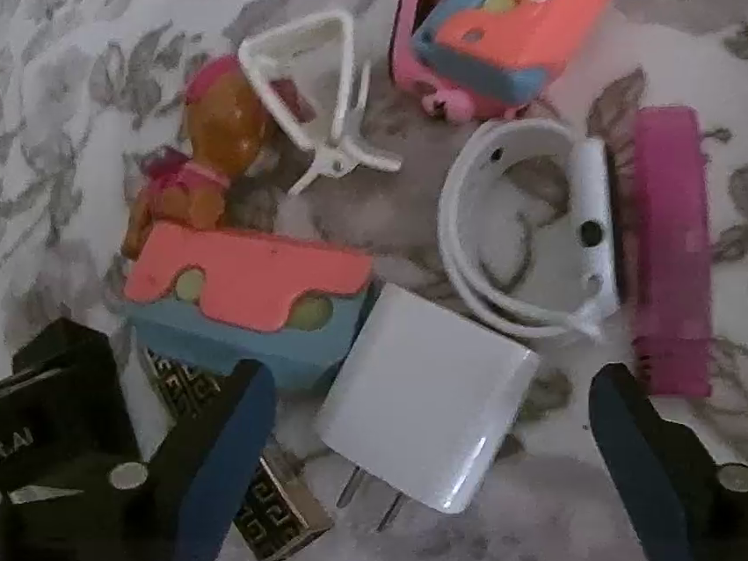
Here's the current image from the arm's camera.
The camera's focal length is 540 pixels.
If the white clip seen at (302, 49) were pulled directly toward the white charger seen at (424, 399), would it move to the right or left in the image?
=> Right
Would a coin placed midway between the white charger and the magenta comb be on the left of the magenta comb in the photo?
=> Yes
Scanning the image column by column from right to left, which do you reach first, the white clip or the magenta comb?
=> The magenta comb
